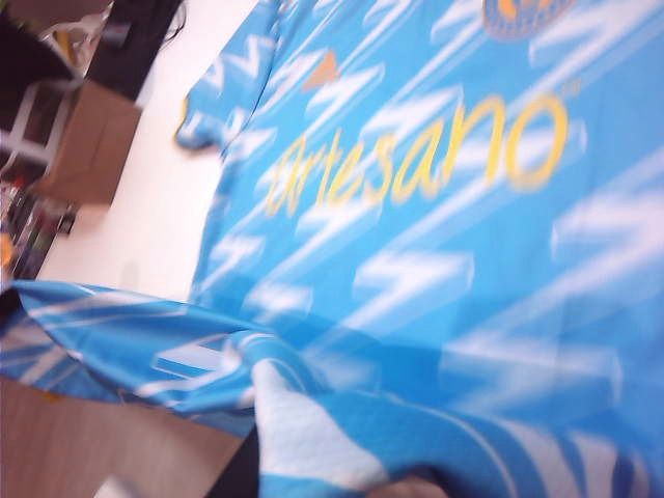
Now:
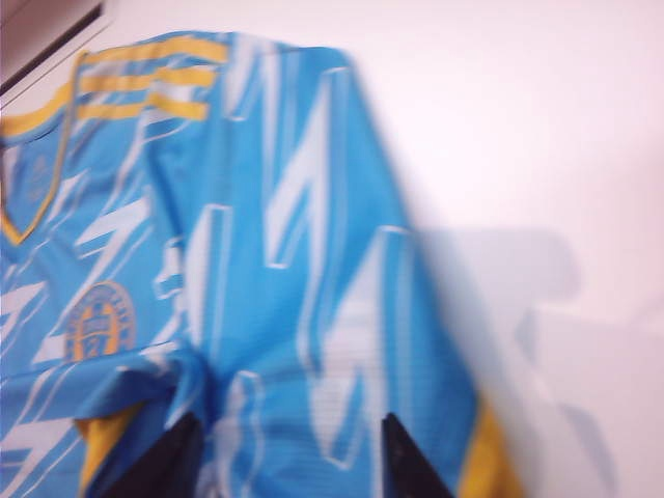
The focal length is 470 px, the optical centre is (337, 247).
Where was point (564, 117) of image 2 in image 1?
out of view
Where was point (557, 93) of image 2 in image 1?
out of view
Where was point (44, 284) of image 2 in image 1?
out of view
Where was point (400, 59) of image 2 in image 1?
out of view
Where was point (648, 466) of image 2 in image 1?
out of view
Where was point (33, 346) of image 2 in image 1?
[430, 21]
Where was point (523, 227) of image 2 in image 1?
out of view
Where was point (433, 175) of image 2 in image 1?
out of view
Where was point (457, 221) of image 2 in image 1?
out of view
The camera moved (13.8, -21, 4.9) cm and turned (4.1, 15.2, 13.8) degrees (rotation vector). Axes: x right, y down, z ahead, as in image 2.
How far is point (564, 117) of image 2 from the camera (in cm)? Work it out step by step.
Same point in image 1: out of view, so can't triangulate
Depth by eye ≈ 17.7 cm
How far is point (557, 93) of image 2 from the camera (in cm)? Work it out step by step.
Same point in image 1: out of view, so can't triangulate
Depth by eye ≈ 18.0 cm
